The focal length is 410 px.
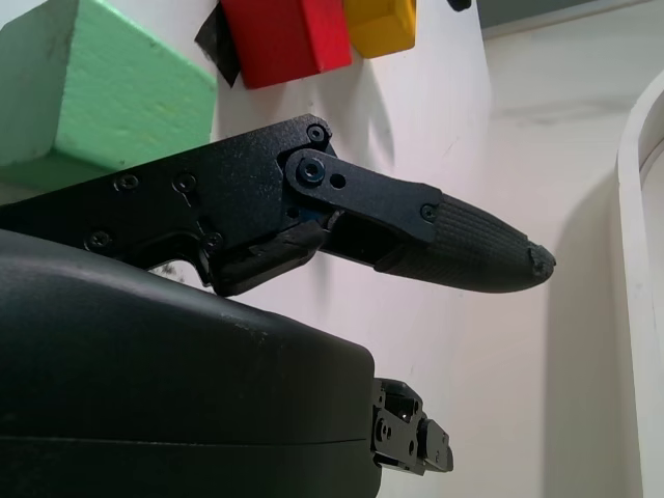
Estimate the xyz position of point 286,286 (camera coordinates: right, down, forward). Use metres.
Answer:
(-0.034, 0.023, 0.256)

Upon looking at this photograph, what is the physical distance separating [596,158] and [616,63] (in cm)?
25.6

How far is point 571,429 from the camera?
1.888 feet

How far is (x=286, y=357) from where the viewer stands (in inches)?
2.87

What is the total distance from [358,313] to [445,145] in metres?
0.332

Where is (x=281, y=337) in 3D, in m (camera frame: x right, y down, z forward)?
(-0.010, 0.016, 0.072)

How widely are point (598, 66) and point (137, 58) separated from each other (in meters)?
1.044

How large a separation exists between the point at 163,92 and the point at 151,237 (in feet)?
0.225

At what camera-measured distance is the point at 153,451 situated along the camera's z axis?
5.4 cm

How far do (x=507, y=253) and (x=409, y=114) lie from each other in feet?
1.234

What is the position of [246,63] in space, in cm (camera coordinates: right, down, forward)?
(-5.0, -9.8, 21.4)

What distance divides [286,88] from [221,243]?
20.1 centimetres

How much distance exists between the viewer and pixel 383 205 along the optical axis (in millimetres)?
92

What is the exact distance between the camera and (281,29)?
7.77 inches

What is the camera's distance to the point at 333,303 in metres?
0.304

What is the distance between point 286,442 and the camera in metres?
0.071

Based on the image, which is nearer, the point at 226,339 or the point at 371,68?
the point at 226,339

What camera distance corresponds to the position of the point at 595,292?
66.2 centimetres

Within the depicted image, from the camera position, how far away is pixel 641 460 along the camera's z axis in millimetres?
454

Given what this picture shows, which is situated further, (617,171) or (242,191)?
(617,171)

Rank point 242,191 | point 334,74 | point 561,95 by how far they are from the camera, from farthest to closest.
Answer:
point 561,95, point 334,74, point 242,191

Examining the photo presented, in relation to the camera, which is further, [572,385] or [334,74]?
[572,385]

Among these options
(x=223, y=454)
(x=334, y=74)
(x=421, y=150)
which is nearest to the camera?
(x=223, y=454)
